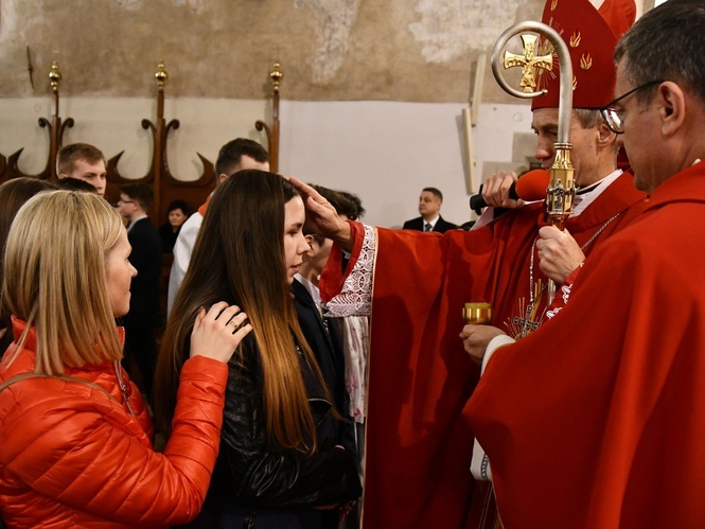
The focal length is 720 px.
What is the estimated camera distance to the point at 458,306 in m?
2.28

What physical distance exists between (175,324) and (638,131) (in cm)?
120

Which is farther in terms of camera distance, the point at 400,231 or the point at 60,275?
the point at 400,231

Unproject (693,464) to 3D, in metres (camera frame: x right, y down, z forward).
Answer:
(0.53, 0.31, 1.12)

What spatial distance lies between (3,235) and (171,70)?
6.37m

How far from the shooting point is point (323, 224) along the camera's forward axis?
7.35 feet

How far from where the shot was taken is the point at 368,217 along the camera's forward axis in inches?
309

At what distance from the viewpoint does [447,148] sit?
7610 mm

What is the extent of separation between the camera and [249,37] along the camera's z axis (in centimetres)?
778

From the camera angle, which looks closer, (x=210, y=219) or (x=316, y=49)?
(x=210, y=219)

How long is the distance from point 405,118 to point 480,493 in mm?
5919

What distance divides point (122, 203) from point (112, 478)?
5.04 meters

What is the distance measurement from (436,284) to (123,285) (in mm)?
1025

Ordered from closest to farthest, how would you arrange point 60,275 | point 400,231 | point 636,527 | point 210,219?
point 636,527 < point 60,275 < point 210,219 < point 400,231

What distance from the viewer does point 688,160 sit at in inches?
50.7

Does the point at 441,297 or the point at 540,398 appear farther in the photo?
the point at 441,297

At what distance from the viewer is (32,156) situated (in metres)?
8.07

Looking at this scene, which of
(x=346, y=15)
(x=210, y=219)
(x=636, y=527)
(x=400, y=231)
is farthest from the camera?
(x=346, y=15)

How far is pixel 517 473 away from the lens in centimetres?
127

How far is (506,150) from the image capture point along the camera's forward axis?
7.53m

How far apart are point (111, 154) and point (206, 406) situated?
6.89 meters

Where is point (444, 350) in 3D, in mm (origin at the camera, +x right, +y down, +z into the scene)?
(290, 270, 2259)

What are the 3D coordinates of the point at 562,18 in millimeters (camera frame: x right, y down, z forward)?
(615, -721, 2111)
